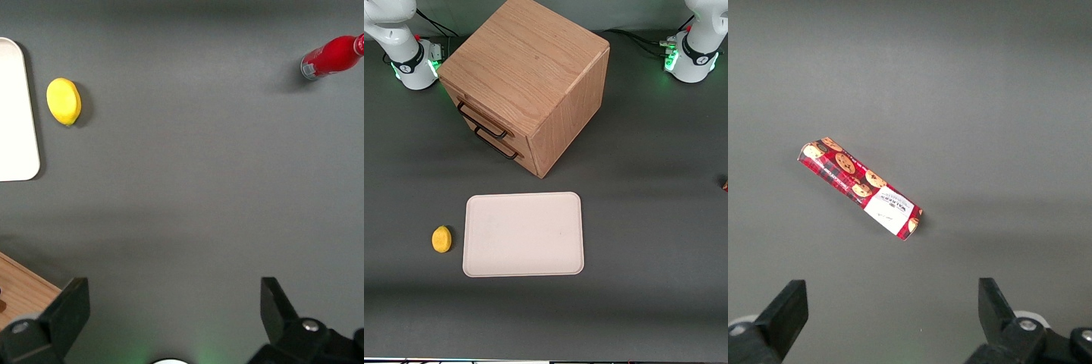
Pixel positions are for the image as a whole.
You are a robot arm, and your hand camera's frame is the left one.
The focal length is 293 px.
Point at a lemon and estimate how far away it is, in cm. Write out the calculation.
Location: (63, 102)
Opposite edges: (56, 78), (71, 124)
Span in pixels = √((71 − 56)² + (124 − 78)²) = 48 px
Physical span ≈ 8.5 cm
Distance = focal length × physical span / span in pixels = 293 × 8.5 / 48 = 51.9 cm
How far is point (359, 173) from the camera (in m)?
0.612
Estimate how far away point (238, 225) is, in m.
0.628
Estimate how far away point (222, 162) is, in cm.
59.8
